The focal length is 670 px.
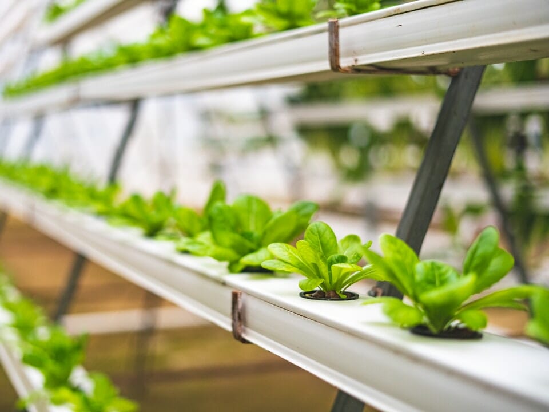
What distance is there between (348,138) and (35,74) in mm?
1971

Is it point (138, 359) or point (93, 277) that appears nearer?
point (138, 359)

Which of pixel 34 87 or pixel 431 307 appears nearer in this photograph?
pixel 431 307

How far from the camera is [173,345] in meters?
3.48

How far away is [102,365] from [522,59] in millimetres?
2748

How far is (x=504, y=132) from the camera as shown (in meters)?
3.32

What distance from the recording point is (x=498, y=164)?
3.25 m

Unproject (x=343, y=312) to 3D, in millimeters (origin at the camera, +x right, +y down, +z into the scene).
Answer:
(63, 97, 613)

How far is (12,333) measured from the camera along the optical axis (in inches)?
75.8

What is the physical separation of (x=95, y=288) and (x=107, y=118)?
331cm

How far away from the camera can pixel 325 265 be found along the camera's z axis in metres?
0.69

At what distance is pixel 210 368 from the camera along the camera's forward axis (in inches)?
121

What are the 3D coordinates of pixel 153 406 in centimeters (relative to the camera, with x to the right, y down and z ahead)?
(-47, 78, 262)

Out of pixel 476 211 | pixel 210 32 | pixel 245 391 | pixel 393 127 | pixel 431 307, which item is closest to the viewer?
pixel 431 307

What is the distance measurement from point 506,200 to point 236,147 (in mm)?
3155

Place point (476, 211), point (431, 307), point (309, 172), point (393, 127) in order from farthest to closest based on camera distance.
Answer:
1. point (309, 172)
2. point (393, 127)
3. point (476, 211)
4. point (431, 307)

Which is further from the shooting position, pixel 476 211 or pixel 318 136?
pixel 318 136

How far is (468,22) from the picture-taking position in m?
0.56

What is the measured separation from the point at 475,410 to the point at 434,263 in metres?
0.16

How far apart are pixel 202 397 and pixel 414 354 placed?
2325mm

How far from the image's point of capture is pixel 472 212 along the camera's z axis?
3371mm

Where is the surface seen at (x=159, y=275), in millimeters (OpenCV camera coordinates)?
(-185, 112, 1081)

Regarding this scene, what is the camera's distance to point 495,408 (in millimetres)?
429
